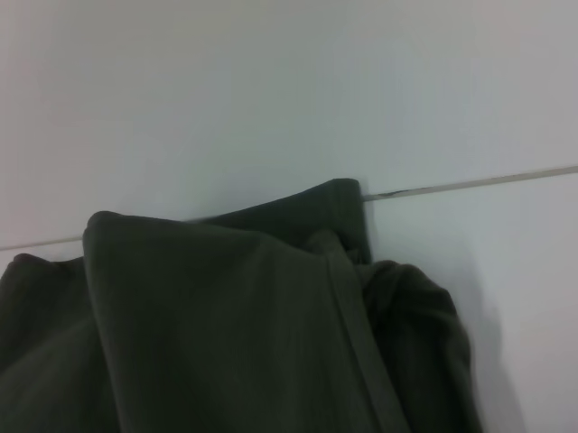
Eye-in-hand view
measured depth of point column 393, row 182: 0.308 m
direct distance point column 139, row 328–the shirt @ column 227, row 335: 0.039 m
point column 393, row 89 distance from viewpoint: 0.348 m
the shirt @ column 227, row 335 depth from viewpoint: 0.250 m
farther of point column 165, row 259 and point column 231, row 124: point column 231, row 124
point column 534, row 377 range from camera: 0.227 m
sensor-to-point column 139, row 328 distance: 0.242 m
point column 398, row 382 / point column 231, row 124 distance: 0.224 m
